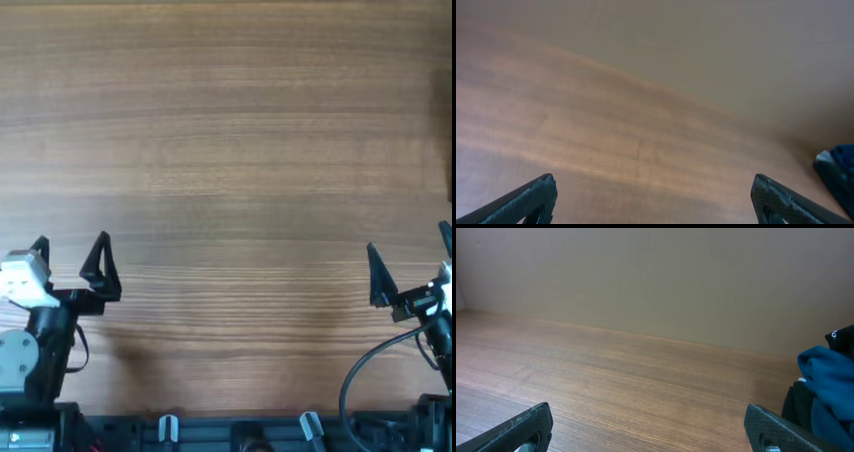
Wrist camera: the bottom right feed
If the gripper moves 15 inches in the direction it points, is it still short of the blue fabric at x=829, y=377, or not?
No.
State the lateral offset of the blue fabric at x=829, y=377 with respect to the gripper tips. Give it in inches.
10 inches to the right.
